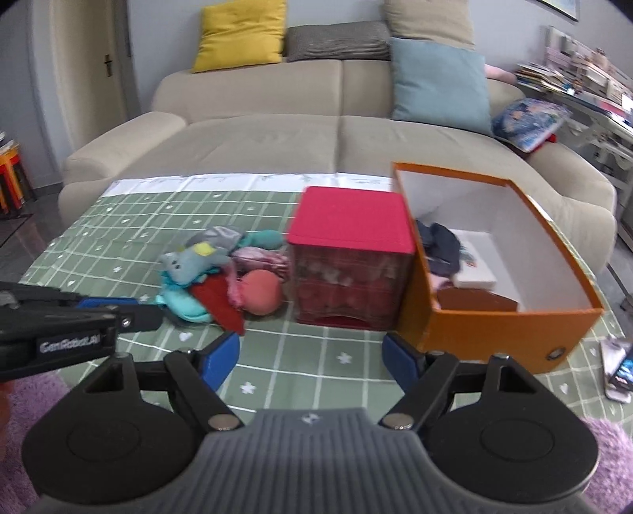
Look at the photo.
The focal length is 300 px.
Input: Tell me whether the yellow cushion at pixel column 241, row 35 is left or right of the orange box at pixel column 510, row 328 in the image.
Output: Left
Input: Going by the photo, to move the red box at pixel column 350, row 233 to where the yellow cushion at pixel column 241, row 35 is, would you go right or left?
Output: Left
Input: To reach the orange box at pixel column 510, row 328 in this image, which way should the red box at pixel column 350, row 233 go vertically?
Output: Down
Input: Toward the yellow cushion at pixel column 241, row 35: does the orange box at pixel column 510, row 328 go closer to the camera or farther from the camera?
Output: Farther
Input: So if the light-blue cushion at pixel column 439, row 82 were to go to where the yellow cushion at pixel column 241, row 35 is, what's that move in the camera's left/right, up/down and forward/back? [centimetres]
Output: 83.8 cm left, 33.5 cm up and 9.8 cm forward
Input: To get to the white block at pixel column 474, row 272 in this view, which way must the yellow cushion at pixel column 241, row 35 slide, left or right?
Output: Right
Input: Does the light-blue cushion at pixel column 439, row 82 have to move farther from or closer to the camera to get to the white block at pixel column 474, row 272?
Output: Closer
Input: Which way does the white block at pixel column 474, row 272 have to go in the picture to reach the light-blue cushion at pixel column 439, row 82? Up or down?
Output: Up
